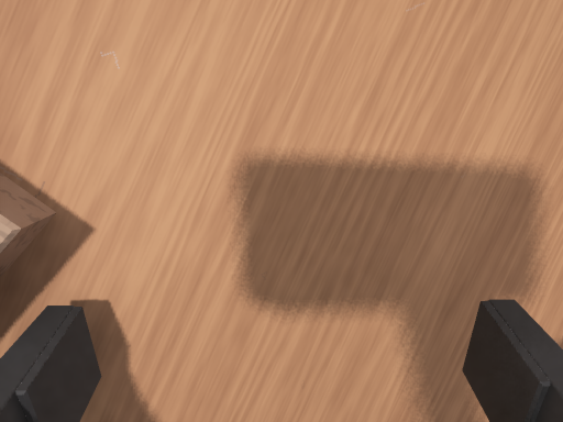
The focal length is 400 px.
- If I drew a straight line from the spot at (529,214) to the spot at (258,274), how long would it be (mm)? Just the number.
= 80
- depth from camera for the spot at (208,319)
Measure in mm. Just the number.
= 98
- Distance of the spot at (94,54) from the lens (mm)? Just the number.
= 84
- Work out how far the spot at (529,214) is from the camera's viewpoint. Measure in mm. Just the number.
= 115
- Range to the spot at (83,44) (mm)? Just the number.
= 83
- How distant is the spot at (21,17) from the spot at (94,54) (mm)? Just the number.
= 15
